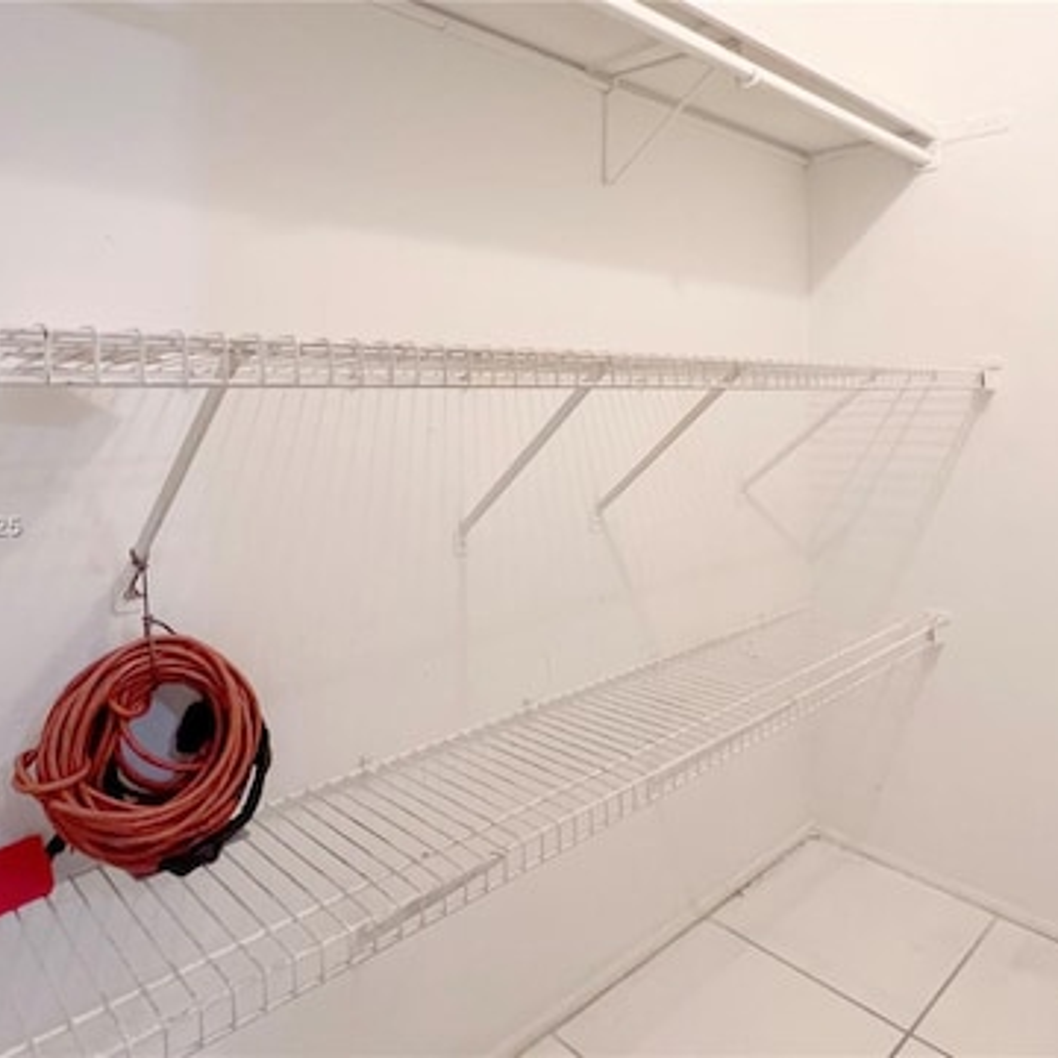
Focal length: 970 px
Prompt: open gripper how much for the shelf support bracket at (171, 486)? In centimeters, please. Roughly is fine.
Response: About 2 centimeters across.

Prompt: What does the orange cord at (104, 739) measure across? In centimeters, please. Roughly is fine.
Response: It measures about 30 centimeters.

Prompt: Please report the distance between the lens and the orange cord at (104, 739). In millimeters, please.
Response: The depth is 1210 millimeters.

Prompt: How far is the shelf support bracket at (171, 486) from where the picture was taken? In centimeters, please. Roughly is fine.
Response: I'd estimate 121 centimeters.

